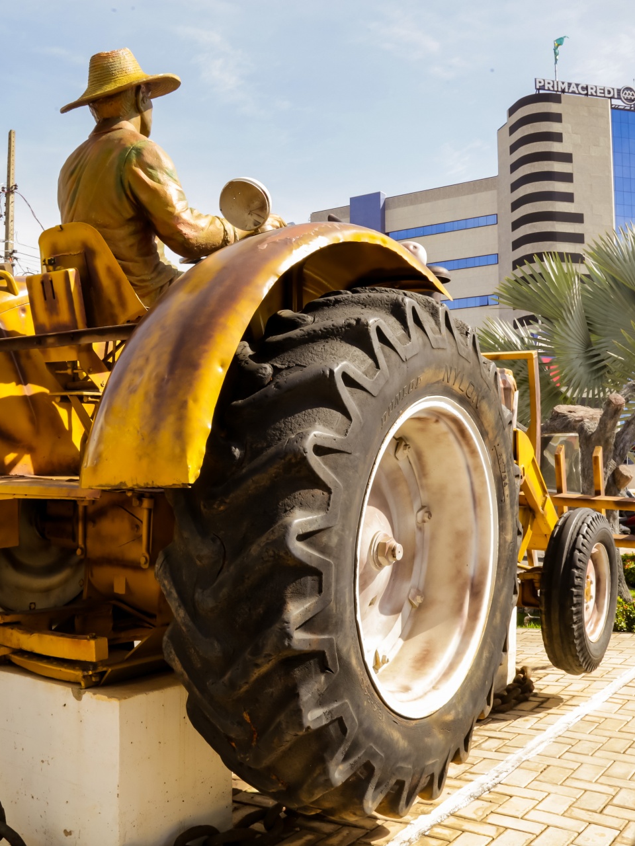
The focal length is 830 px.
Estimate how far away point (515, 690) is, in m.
4.70
